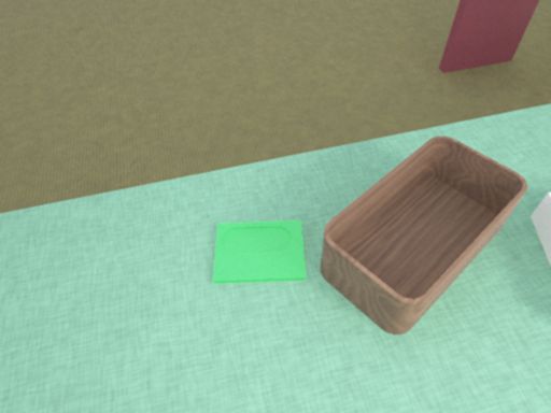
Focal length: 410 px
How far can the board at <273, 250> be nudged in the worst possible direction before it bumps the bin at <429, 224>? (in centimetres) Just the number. 2.2
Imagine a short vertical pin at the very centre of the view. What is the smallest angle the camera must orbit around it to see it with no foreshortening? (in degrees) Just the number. 51
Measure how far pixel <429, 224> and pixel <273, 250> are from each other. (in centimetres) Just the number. 25.2
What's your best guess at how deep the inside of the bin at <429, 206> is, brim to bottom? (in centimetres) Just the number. 8.7
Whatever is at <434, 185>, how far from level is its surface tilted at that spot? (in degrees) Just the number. 1
